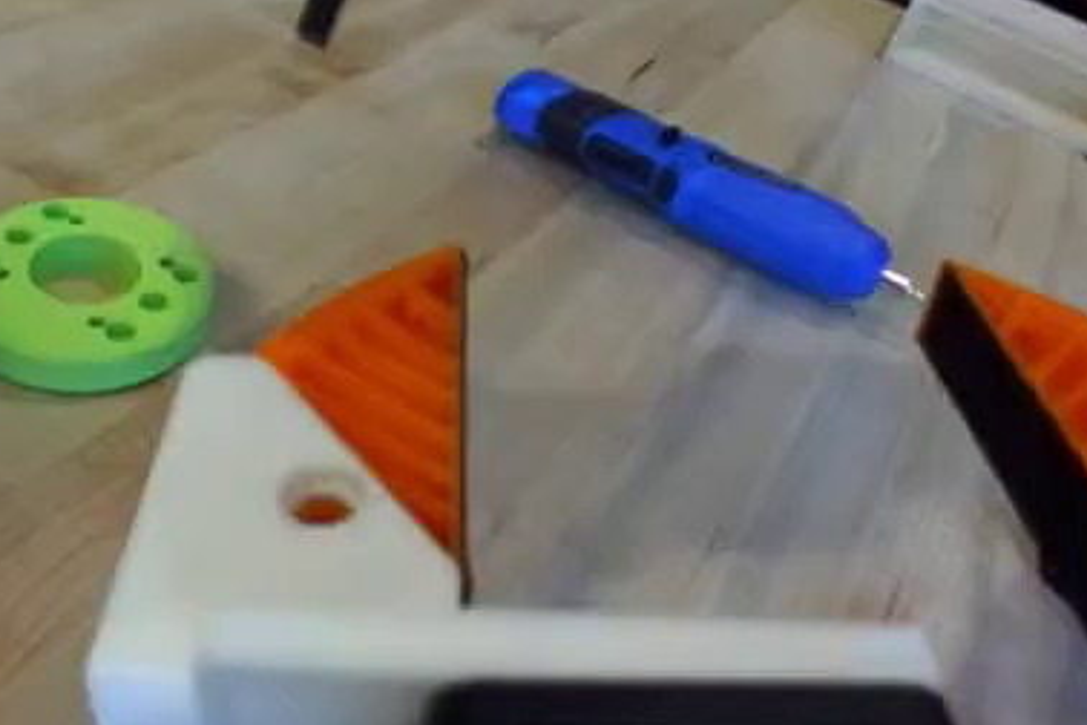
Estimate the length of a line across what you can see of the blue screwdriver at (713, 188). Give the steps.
Physical size ≈ 4.3 cm
Opposite edges: (691, 235), (730, 155)
Apparent size = √((730 − 691)² + (235 − 155)²) = 89 px
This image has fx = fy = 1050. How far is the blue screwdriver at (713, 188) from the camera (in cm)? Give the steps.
Depth = focal length × physical size ÷ apparent size = 1050 × 4.3 ÷ 89 = 50.7 cm
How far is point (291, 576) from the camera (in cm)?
9.7
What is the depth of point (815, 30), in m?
0.799
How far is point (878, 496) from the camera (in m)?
0.403
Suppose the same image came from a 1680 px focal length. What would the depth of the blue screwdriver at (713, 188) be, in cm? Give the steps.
Depth = focal length × physical size ÷ apparent size = 1680 × 4.3 ÷ 89 = 81.2 cm
